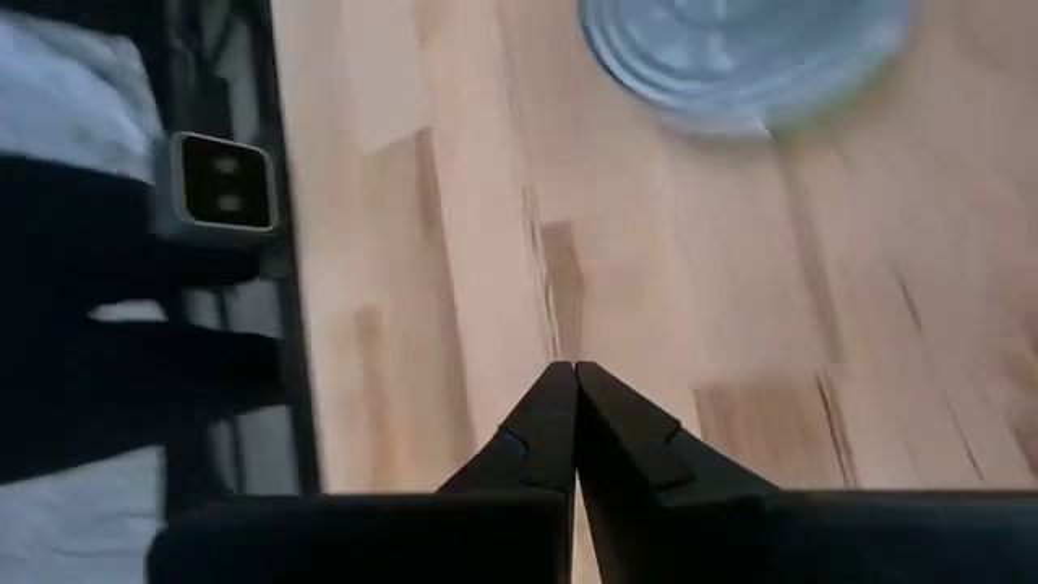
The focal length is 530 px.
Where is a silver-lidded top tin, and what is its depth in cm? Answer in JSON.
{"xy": [737, 64], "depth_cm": 16.1}
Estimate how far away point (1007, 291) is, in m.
0.13
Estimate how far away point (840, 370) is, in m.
0.15
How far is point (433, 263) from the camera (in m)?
0.22
